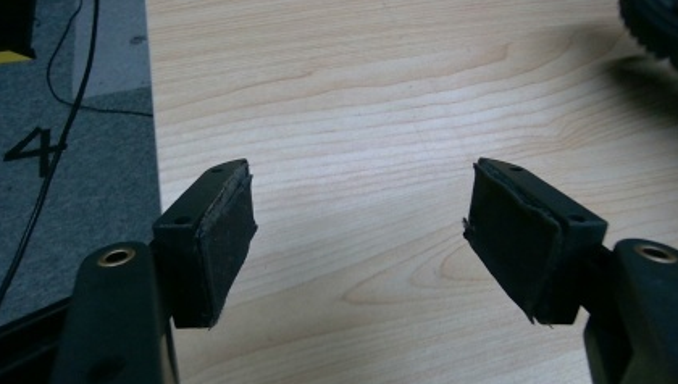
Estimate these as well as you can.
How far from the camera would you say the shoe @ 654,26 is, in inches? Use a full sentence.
The shoe @ 654,26 is at a depth of 7.3 in.
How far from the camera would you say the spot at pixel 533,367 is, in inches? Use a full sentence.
The spot at pixel 533,367 is at a depth of 5.7 in.
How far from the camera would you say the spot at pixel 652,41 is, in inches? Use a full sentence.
The spot at pixel 652,41 is at a depth of 7.4 in.
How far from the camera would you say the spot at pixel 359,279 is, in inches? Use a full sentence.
The spot at pixel 359,279 is at a depth of 6.1 in.
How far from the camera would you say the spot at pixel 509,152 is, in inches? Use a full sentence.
The spot at pixel 509,152 is at a depth of 7.6 in.
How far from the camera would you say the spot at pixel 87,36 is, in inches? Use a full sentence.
The spot at pixel 87,36 is at a depth of 42.5 in.
